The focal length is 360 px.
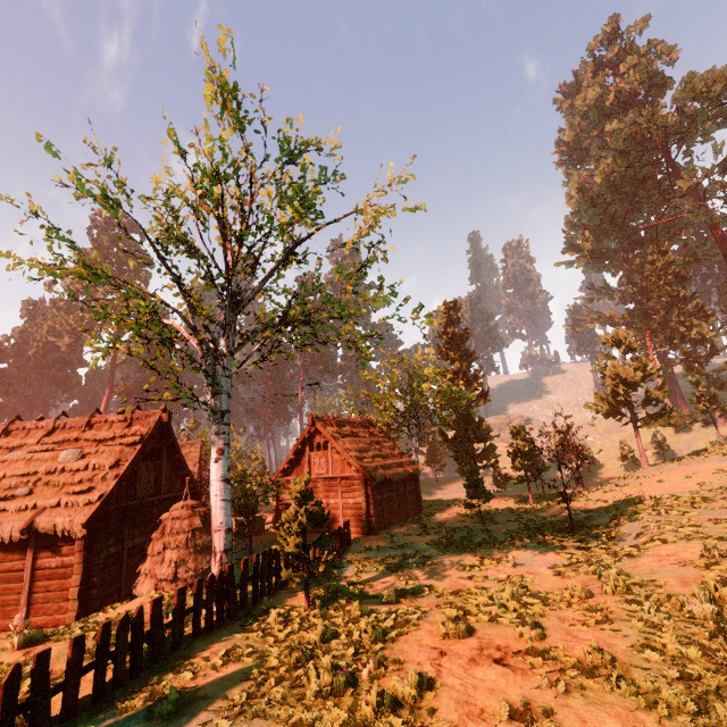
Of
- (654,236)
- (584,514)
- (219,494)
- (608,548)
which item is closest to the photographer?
(219,494)

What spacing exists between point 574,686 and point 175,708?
6.30 metres

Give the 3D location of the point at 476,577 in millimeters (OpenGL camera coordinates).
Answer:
(4246, -8044, -13656)

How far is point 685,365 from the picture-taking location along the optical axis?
44750 millimetres

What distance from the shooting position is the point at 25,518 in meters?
13.2

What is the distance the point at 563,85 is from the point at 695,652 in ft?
309

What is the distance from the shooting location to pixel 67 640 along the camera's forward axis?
918 cm

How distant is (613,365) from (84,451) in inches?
1386

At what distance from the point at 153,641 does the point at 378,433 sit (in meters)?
24.9

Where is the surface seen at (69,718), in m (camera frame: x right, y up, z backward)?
(-4.81, -5.82, -5.96)

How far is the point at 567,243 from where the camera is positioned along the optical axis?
65875mm

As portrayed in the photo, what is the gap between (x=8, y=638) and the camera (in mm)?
11828

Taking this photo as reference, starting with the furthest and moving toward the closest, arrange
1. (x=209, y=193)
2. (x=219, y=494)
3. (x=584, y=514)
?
(x=584, y=514) → (x=219, y=494) → (x=209, y=193)

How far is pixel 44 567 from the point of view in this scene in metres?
13.0

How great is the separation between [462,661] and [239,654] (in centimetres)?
446

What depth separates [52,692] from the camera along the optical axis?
5.73 meters

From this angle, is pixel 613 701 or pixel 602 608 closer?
pixel 613 701

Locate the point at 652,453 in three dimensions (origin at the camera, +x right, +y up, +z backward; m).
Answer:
(32.83, -10.26, -41.28)

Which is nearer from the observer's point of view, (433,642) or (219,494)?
(433,642)

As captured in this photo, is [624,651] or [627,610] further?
[627,610]

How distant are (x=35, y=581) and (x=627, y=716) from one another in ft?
57.4

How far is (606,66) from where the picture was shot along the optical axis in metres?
58.5

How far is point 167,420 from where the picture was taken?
1808 cm
